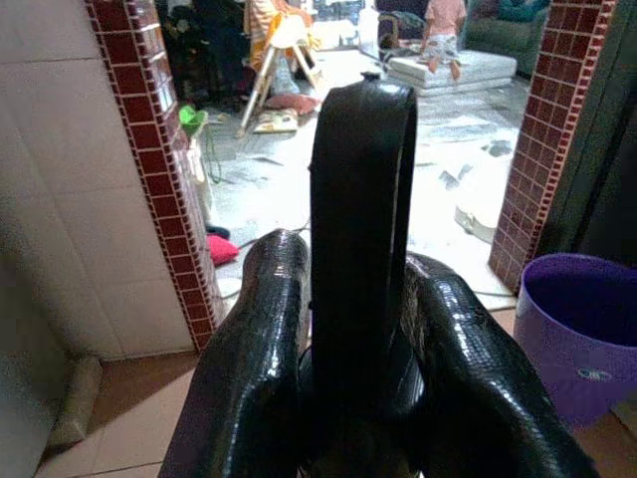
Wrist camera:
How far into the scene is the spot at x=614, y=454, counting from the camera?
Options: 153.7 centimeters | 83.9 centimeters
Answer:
83.9 centimeters
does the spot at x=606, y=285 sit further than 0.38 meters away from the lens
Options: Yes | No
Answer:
Yes
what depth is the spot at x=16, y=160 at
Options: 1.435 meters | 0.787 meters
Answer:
0.787 meters
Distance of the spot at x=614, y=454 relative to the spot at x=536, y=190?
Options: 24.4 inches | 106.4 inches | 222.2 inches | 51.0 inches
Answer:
24.4 inches
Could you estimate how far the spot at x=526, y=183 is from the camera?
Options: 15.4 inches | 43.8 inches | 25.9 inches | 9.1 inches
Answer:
43.8 inches
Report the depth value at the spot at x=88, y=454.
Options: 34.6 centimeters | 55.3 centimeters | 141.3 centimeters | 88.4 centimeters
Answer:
88.4 centimeters
